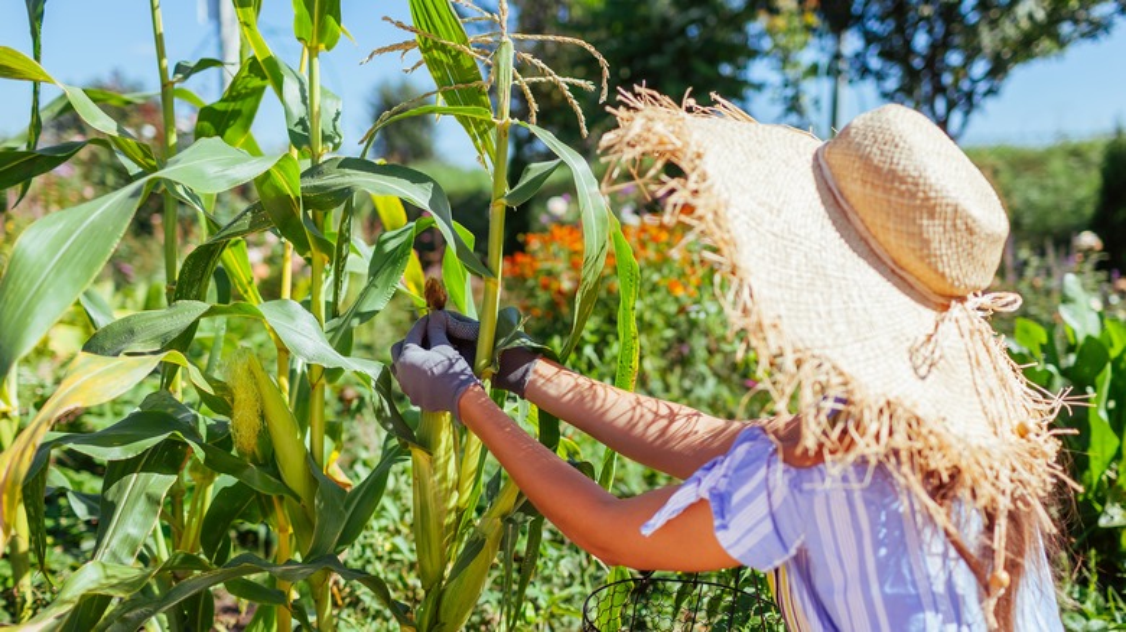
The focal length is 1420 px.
Question: Find the depth of the blue striped sleeve seen at (742,502). Answer in m. Format: JSON
Answer: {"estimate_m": 1.20}

Question: Which one is farther, camera-wise: the purple gardening glove seen at (467,348) or the straw sun hat seen at (862,292)? Format: JSON
Answer: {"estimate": "purple gardening glove"}

Question: Find the depth of the hat crown seen at (920,199). Answer in m. Format: JSON
Answer: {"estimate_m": 1.18}

Question: depth check: the green corn leaf seen at (189,315) vs the surface at (905,312), which is farther
Format: JSON
Answer: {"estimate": "green corn leaf seen at (189,315)"}

Question: Estimate the distance between the camera and the surface at (874,244). Answer in m. Format: JSON
Answer: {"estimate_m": 1.21}

